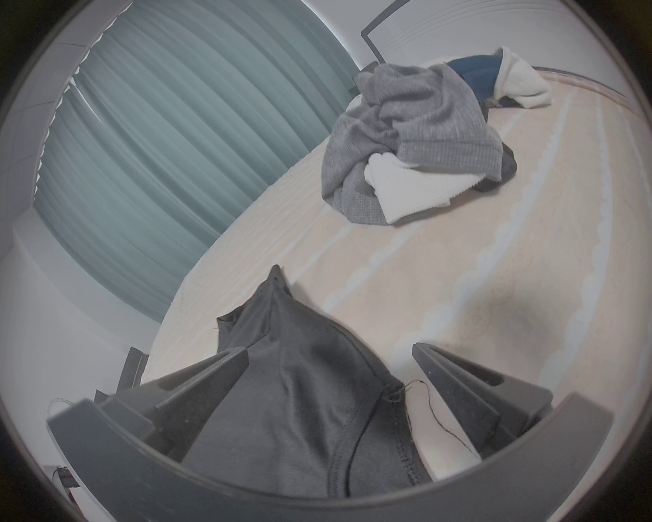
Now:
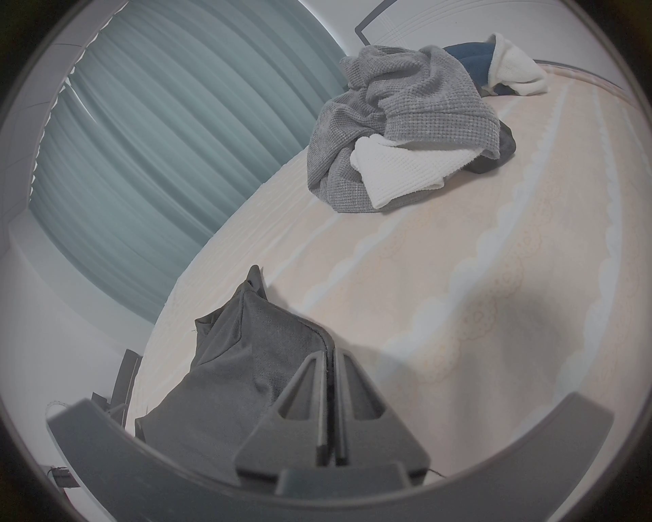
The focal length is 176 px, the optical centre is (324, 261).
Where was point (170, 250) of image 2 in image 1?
[176, 250]
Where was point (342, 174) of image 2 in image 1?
[357, 188]
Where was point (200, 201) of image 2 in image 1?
[206, 202]
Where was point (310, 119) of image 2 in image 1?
[316, 122]
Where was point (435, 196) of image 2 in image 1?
[442, 213]
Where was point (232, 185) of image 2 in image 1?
[239, 186]
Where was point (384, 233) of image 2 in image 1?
[397, 245]
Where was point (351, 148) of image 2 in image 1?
[365, 163]
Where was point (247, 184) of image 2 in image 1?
[253, 186]
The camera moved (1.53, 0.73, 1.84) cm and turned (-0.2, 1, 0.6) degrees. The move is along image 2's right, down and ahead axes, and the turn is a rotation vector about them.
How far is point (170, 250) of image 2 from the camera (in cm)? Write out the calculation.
Match in image 1: (176, 250)
Lens distortion: too large to triangulate
Estimated depth ≈ 123.8 cm
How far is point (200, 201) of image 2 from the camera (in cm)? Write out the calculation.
Match in image 1: (206, 202)
Lens distortion: too large to triangulate
Estimated depth ≈ 112.6 cm
